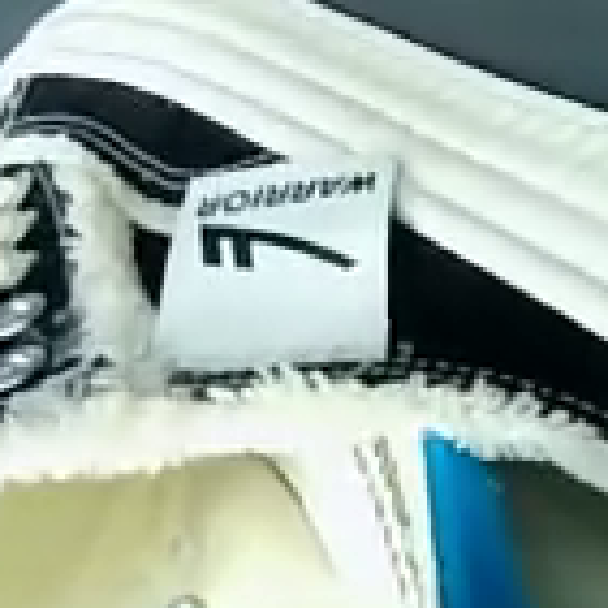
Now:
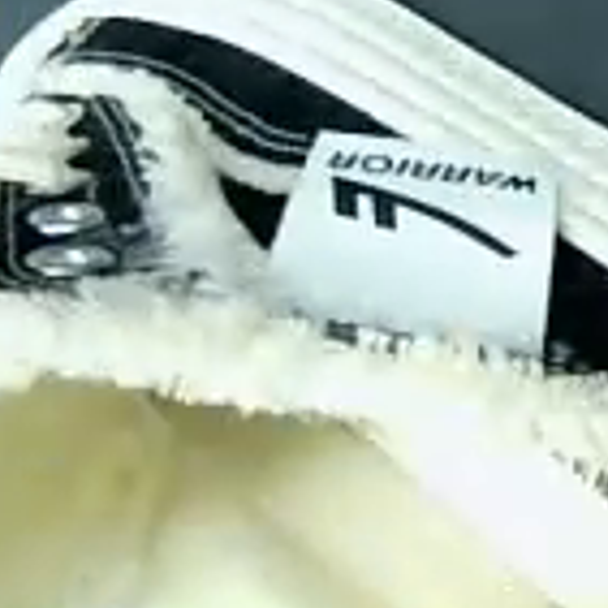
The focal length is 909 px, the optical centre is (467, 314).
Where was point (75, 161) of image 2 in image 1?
[23, 243]
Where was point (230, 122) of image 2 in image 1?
[137, 169]
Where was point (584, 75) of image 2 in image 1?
[420, 13]
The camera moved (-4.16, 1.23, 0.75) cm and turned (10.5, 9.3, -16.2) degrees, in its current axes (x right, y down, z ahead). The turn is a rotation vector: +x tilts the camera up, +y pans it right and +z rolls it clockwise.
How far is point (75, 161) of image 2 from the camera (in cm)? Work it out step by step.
In image 1: (23, 243)
Lens distortion: too large to triangulate
Depth by eye ≈ 13.9 cm
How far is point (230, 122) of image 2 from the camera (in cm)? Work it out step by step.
In image 1: (137, 169)
Lens distortion: too large to triangulate
Depth by eye ≈ 14.8 cm
